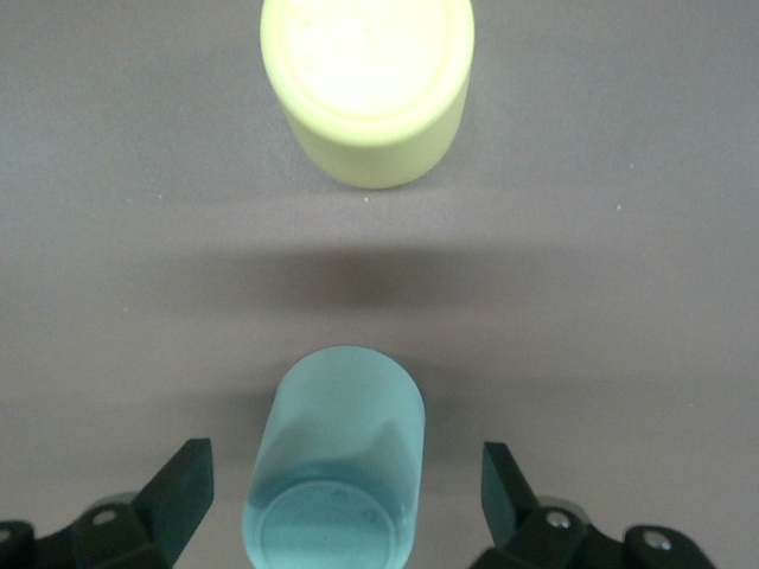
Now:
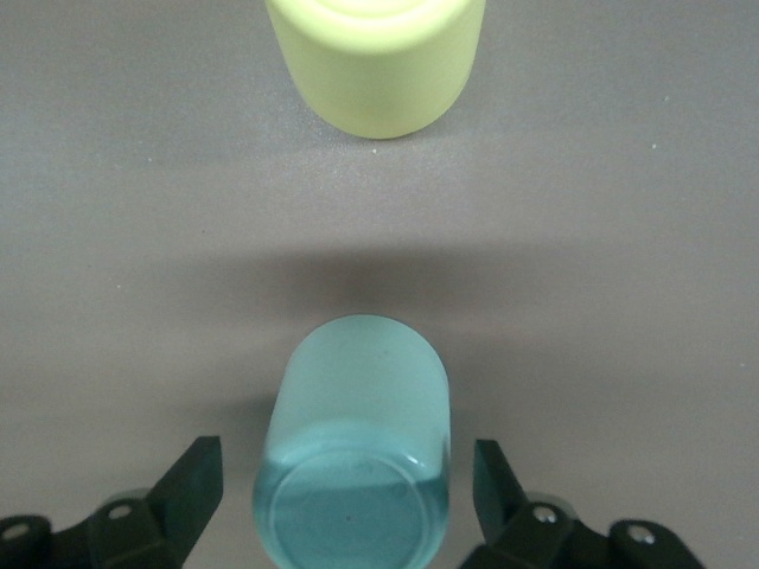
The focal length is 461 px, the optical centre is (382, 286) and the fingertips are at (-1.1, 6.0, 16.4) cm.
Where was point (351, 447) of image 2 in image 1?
[331, 478]
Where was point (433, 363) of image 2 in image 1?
[413, 399]
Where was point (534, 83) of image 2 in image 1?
[513, 145]
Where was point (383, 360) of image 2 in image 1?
[367, 396]
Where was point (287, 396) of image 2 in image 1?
[277, 420]
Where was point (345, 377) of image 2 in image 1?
[331, 411]
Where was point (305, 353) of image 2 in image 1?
[296, 380]
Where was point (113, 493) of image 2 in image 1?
[99, 495]
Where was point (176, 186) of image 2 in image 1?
[183, 221]
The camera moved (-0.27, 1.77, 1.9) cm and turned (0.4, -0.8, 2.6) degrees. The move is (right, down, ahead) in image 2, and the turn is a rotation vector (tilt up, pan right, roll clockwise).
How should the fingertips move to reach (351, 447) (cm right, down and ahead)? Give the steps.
Match in image 1: (331, 478)
Lens distortion: small
With the camera's turn undone = (331, 478) rotated by (-0.4, 0.8, -2.6) degrees = (346, 484)
Shift in y = 484 - 447 = 37 px
Pixels from centre = 484 - 286 = 198 px
Depth = (focal length × move down - pixels from centre × move ahead) / shift = (461 × 1.77 - 198 × 1.9) / 37 = (815.97 - 376.2) / 37 = 439.77 / 37 = 11.9 cm
Right of the camera = (x - centre x) × depth / focal length = (351 - 382) × 11.9 / 461 = -0.8 cm
Down from the camera = (y - centre y) × depth / focal length = (447 - 286) × 11.9 / 461 = 4.2 cm
Offset = (right, down, depth) - fingertips = (-0.8, 4.2, 11.9) - (-1.1, 6.0, 16.4) = (0.3, -1.8, -4.5) cm
Between the fingers? no
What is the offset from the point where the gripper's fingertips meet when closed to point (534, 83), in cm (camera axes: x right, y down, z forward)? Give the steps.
Match in image 1: (513, 145)
Lens distortion: small
With the camera's turn undone = (513, 145) rotated by (-0.4, 0.8, -2.6) degrees = (513, 142)
Shift in y = 142 - 83 = 59 px
Pixels from centre = 142 - 286 = -144 px
Depth = (focal length × move down - pixels from centre × move ahead) / shift = (461 × 1.77 - (-144) × 1.9) / 59 = (815.97 - (-273.6)) / 59 = 1089.57 / 59 = 18.5 cm
Right of the camera = (x - centre x) × depth / focal length = (534 - 382) × 18.5 / 461 = 6.1 cm
Down from the camera = (y - centre y) × depth / focal length = (83 - 286) × 18.5 / 461 = -8.1 cm
Offset = (right, down, depth) - fingertips = (6.1, -8.1, 18.5) - (-1.1, 6.0, 16.4) = (7.2, -14.1, 2.1) cm
Between the fingers? no
